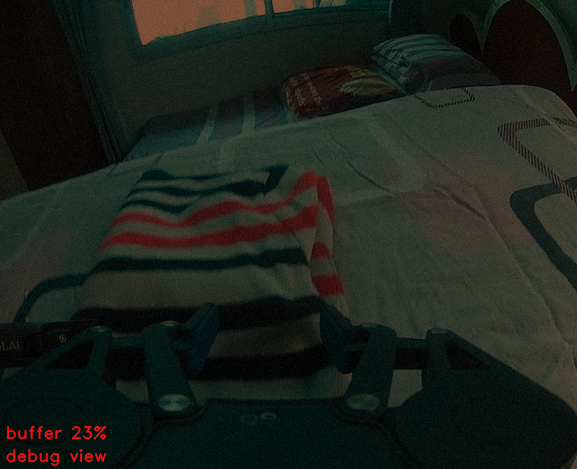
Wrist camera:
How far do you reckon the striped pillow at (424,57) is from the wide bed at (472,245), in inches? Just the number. 52.3
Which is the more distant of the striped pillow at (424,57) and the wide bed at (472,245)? striped pillow
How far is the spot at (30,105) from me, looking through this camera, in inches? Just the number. 61.4
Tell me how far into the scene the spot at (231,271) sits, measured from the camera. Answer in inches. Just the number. 8.4
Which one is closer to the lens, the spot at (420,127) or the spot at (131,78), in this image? spot at (420,127)
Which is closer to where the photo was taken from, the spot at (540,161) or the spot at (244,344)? spot at (244,344)
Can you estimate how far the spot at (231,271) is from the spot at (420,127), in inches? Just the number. 14.9
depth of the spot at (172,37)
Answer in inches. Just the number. 61.8
